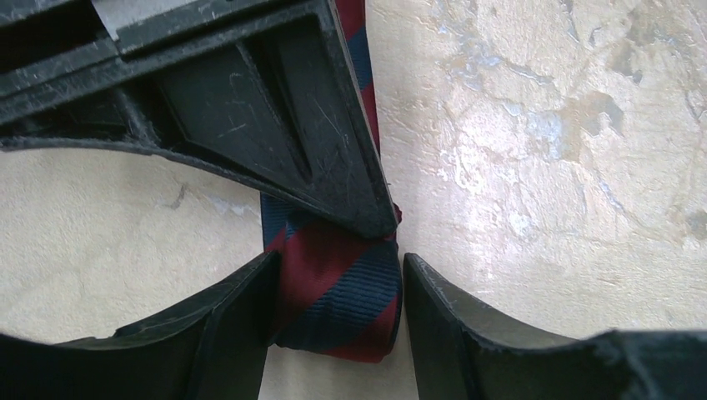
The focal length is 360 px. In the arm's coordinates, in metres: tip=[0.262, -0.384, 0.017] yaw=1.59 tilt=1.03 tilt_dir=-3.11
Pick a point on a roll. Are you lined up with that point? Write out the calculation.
Roll: pixel (338, 304)
Where the gripper would land if lowered straight down: (340, 260)
Gap right in the picture ≈ 0.001 m
Gap up in the picture ≈ -0.016 m
Picture right, in the arm's axes = (cos(yaw), sin(yaw)) = (cos(1.59), sin(1.59)) = (-0.019, 1.000)
Picture up, in the arm's axes = (-sin(yaw), cos(yaw)) = (-1.000, -0.019)
Move = gap right × picture right + gap up × picture up = 0.001 × (-0.019, 1.000) + (-0.016) × (-1.000, -0.019) = (0.016, 0.001) m
Goal = tip + move = (0.262, -0.384) + (0.016, 0.001) = (0.278, -0.383) m
Length of the move = √(0.016² + 0.001²) = 0.016 m
Lined up (within 0.02 m)? 0.016 < 0.02, so yes
